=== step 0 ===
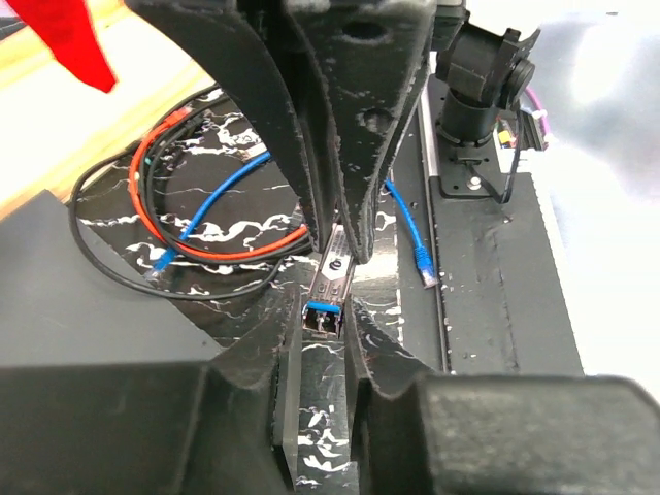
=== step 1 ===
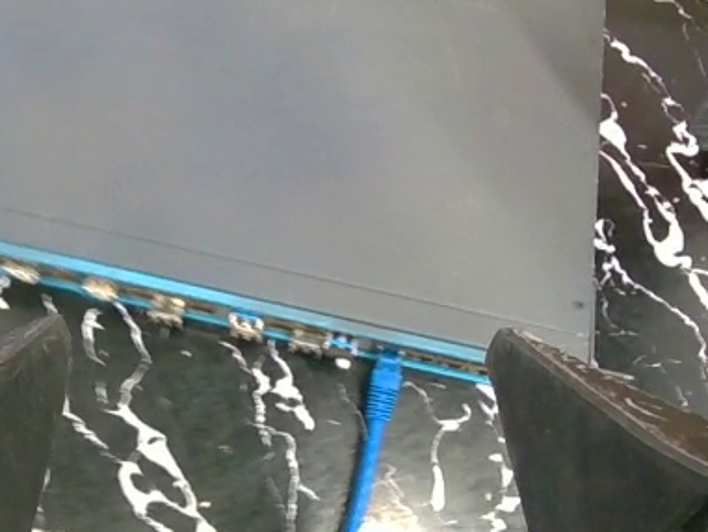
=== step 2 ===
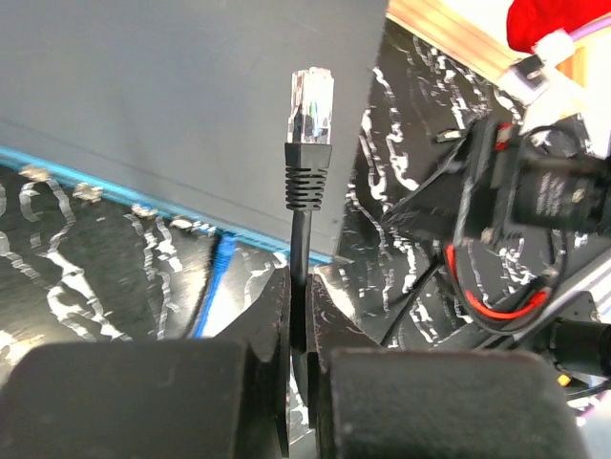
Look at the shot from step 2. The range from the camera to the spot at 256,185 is 29.0 centimetres.
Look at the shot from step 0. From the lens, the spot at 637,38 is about 57.8 centimetres away.
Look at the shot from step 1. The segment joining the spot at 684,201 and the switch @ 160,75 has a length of 29.2 centimetres.
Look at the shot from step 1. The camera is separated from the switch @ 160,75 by 35.8 centimetres.
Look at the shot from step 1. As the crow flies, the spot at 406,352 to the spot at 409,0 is 19.4 centimetres.
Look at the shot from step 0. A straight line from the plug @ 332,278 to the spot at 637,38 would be 69.6 centimetres long.
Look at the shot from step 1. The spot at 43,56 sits 35.3 centimetres from the camera.
